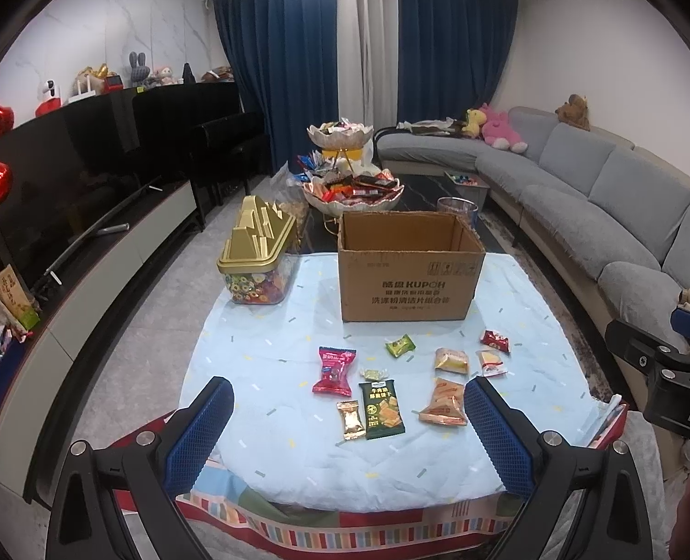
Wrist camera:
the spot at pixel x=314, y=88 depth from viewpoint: 2.21 metres
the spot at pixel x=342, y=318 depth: 0.49 metres
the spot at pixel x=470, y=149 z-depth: 1.85 metres
